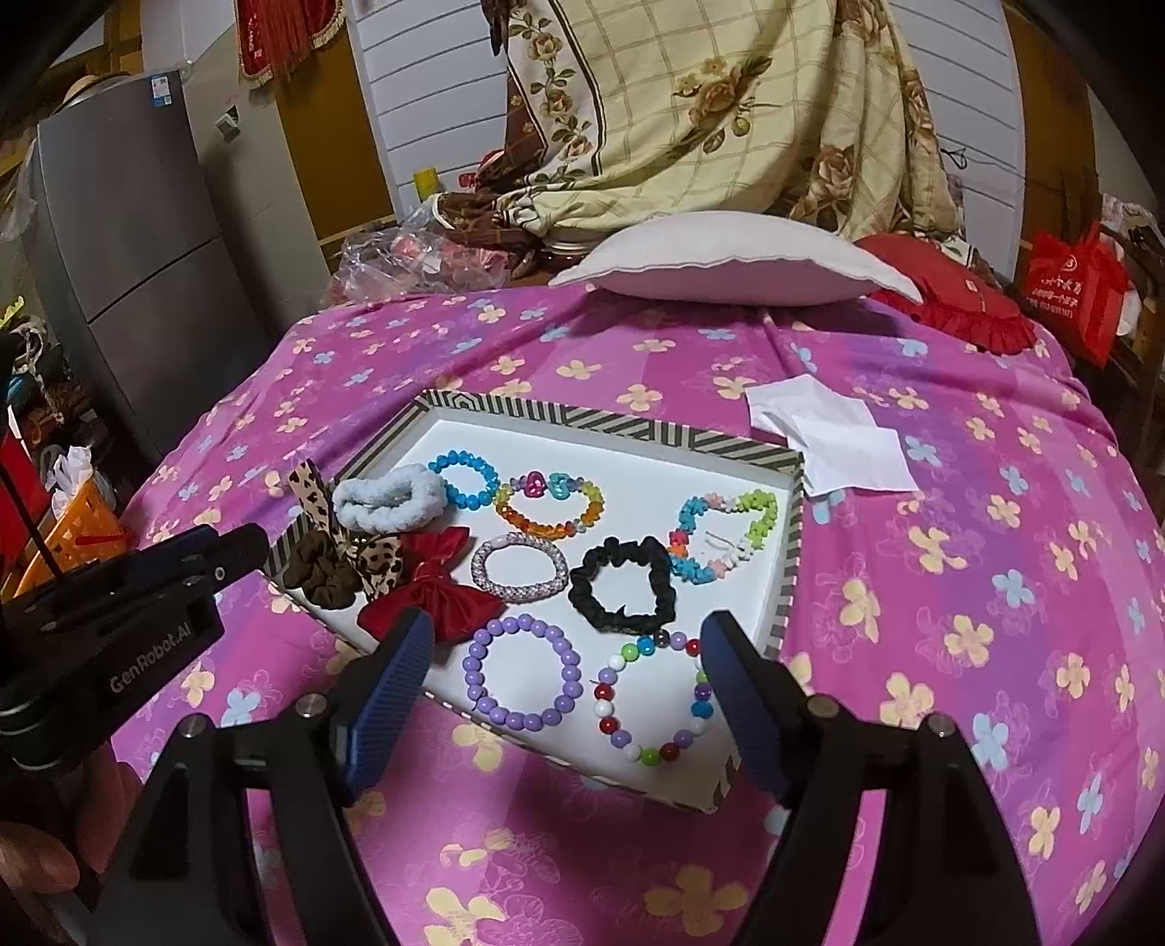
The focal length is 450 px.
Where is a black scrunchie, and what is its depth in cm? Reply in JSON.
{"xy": [645, 553], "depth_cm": 26.2}
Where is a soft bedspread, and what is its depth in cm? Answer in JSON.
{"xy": [892, 605], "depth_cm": 21.1}
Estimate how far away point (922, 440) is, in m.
0.301
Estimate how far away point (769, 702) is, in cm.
7.1
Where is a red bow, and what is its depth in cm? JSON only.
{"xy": [459, 609], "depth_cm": 25.0}
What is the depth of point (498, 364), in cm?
48.8
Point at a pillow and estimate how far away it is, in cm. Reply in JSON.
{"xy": [729, 257], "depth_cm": 38.8}
